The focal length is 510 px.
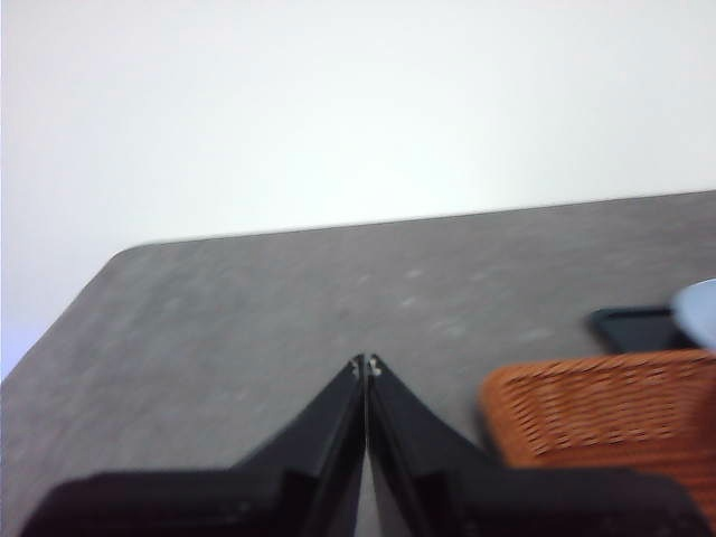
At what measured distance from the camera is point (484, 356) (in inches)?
19.17

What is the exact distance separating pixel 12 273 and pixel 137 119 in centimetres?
32.1

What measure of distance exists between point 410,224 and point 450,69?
23.0 centimetres

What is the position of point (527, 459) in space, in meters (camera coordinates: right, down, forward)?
(0.095, 0.112, 0.301)

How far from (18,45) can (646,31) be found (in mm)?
854

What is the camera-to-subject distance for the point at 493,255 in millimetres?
677

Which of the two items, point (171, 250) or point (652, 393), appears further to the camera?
point (171, 250)

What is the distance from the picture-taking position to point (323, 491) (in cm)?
7.5

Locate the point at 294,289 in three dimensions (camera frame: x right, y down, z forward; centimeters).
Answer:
(-8.9, 2.5, 63.1)

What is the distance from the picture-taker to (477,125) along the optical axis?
0.77 meters

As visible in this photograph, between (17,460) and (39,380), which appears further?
(39,380)

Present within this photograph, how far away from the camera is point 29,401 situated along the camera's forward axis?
47.2 centimetres

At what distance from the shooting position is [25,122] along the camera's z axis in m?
0.69

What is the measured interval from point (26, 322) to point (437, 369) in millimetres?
707

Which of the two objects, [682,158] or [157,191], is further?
[682,158]

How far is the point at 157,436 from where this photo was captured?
1.379ft

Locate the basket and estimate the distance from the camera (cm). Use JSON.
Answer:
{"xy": [610, 408], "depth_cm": 37.0}

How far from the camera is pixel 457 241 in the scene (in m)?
0.73
